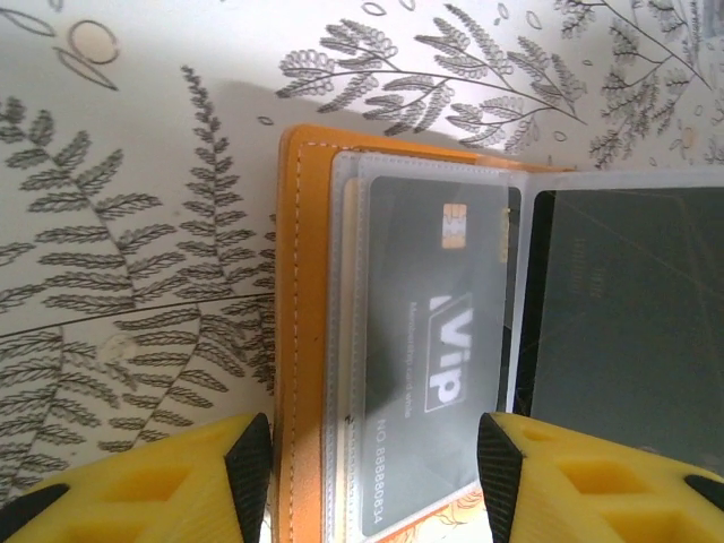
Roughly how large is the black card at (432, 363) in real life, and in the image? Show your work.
Actual size ~ 8.4 cm
Edges: (428, 506), (439, 181)
Apparent size = sqrt((439 - 428)**2 + (506 - 181)**2) = 325 px
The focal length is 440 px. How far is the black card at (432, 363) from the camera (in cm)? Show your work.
Depth = focal length * actual size / apparent size = 440 * 8.4 / 325 = 11.4 cm
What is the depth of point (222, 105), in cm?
9.2
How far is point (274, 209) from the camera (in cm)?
10.2
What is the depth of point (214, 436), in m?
0.080
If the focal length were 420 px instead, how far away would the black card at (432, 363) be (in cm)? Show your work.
Depth = focal length * actual size / apparent size = 420 * 8.4 / 325 = 10.9 cm
